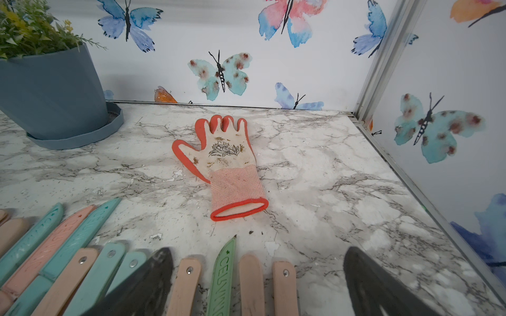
### How much more forward travel do the fingers need to be level with the knife near (97,221)? A rough figure will do.
Approx. 0.08 m

### How far do the fingertips need to slide left or right to match up with the knife near (97,221)? A rough figure will do.
Left by 0.18 m

